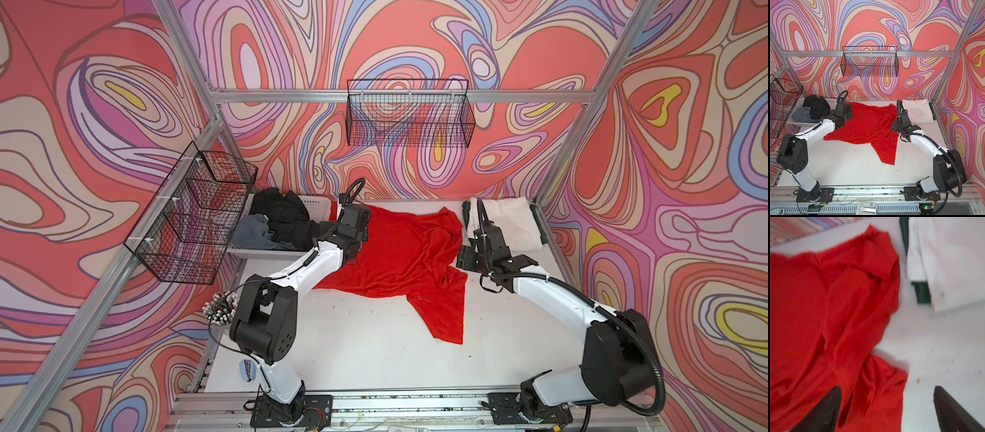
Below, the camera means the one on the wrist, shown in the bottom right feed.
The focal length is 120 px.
fingertip-to-dark green t-shirt near x=922, y=293 distance	18.0 cm.
